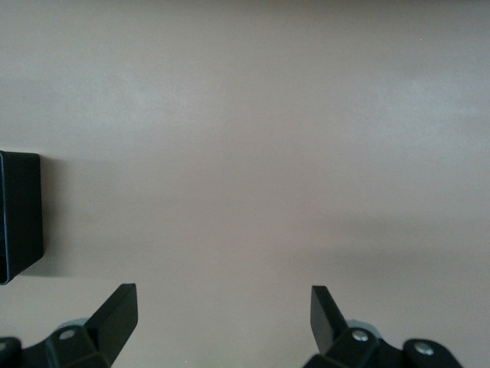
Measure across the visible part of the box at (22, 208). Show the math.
Actual span ≈ 22.0 cm
Opposite edges: (22, 152), (22, 271)
Span in the image = 271 - 152 = 119 px
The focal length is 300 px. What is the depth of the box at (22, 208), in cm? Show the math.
Distance = focal length · actual span / span in the image = 300 · 22.0 / 119 = 55.5 cm
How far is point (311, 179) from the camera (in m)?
0.59
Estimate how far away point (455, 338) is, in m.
0.62
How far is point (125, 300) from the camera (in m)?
0.14
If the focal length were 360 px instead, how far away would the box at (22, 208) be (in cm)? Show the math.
Distance = focal length · actual span / span in the image = 360 · 22.0 / 119 = 66.6 cm
